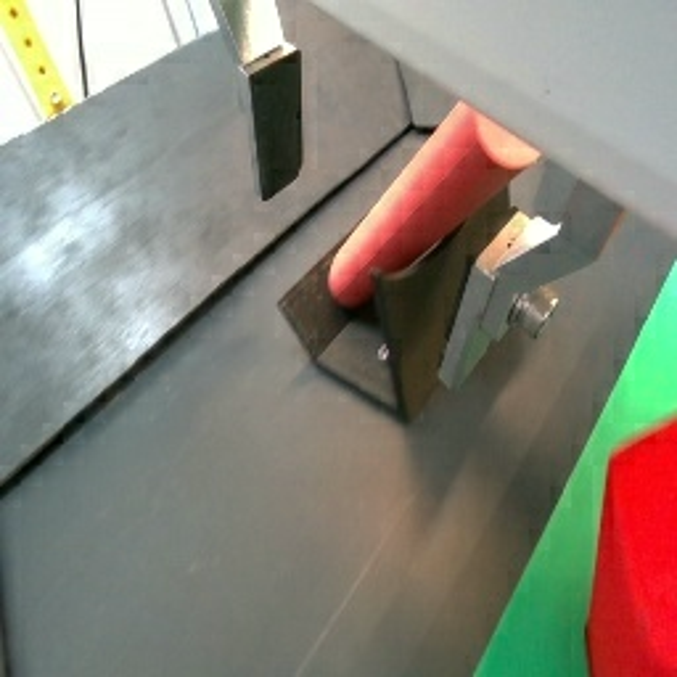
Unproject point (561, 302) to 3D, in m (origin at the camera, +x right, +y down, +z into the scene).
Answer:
(0.144, -0.018, 0.255)

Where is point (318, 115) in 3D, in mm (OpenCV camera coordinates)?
(-14, -196, 476)

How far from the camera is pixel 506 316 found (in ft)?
0.370

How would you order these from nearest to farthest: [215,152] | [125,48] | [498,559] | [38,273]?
[498,559]
[38,273]
[215,152]
[125,48]

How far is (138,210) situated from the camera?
385 millimetres

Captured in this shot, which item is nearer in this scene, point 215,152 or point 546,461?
point 546,461

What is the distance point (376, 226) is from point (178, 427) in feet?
0.574

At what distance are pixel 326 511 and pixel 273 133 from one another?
140 millimetres

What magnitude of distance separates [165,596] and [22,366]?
8.38 inches

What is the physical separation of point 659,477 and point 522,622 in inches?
2.20

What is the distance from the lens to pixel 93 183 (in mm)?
380

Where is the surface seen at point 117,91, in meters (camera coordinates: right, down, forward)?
(-0.214, -0.189, 0.413)

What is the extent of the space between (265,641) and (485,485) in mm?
114

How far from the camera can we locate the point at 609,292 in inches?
9.77

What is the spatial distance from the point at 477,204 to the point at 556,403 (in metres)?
0.090

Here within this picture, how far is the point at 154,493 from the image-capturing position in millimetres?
259

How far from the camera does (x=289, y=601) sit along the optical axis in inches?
7.49

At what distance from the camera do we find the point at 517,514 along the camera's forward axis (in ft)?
0.602

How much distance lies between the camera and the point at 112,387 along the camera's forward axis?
342 mm

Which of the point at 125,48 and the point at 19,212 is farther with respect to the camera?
the point at 125,48

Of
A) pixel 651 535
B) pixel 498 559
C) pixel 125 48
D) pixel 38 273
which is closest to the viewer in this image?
pixel 651 535

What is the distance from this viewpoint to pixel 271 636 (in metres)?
0.183

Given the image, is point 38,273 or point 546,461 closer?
point 546,461
